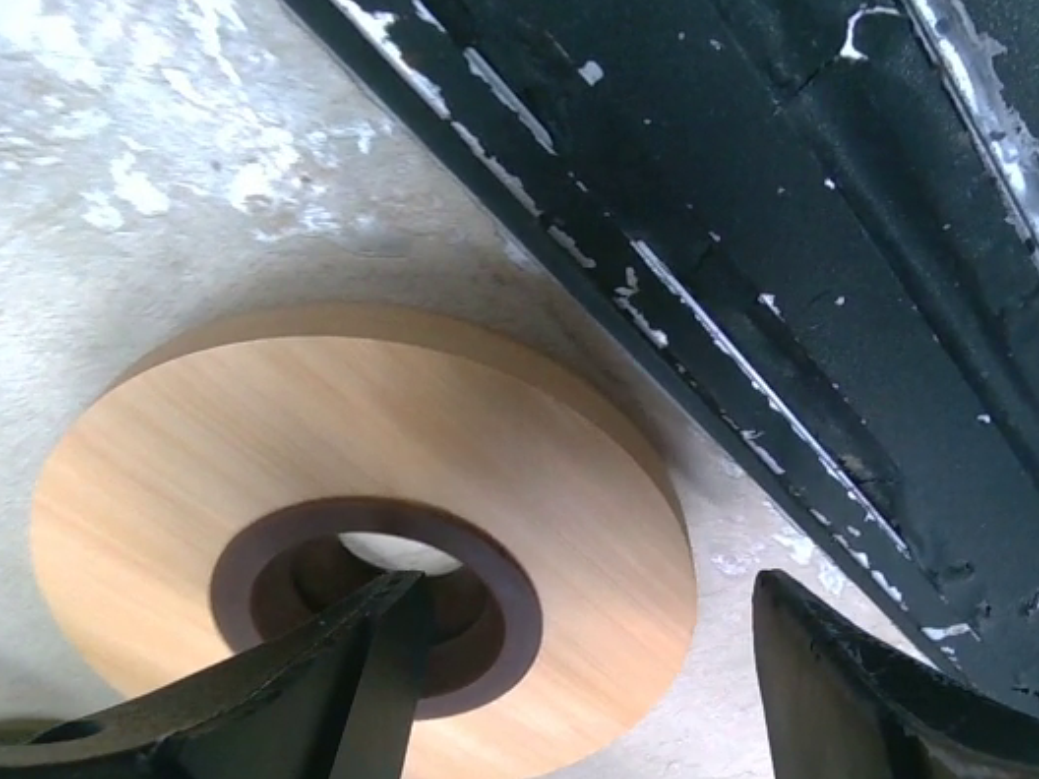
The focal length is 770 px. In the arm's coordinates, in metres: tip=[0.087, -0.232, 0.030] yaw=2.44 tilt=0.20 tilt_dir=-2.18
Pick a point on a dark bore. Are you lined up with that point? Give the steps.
Dark bore: pixel (288, 569)
Spot straight below the gripper: (585, 587)
Error right in the picture ≈ -0.058 m
Error up in the picture ≈ 0.002 m
Picture right, in the arm's axes = (cos(yaw), sin(yaw)) = (cos(2.44), sin(2.44)) = (-0.764, 0.645)
Picture up, in the arm's axes = (-sin(yaw), cos(yaw)) = (-0.645, -0.764)
Move = error right * picture right + error up * picture up = -0.058 * (-0.764, 0.645) + 0.002 * (-0.645, -0.764) = (0.043, -0.039) m
Target = tip + move = (0.087, -0.232) + (0.043, -0.039) = (0.130, -0.271) m
Distance to move = sqrt(0.043^2 + (-0.039)^2) = 0.058 m
Lined up (within 0.02 m)? 0.058 >= 0.02, so no
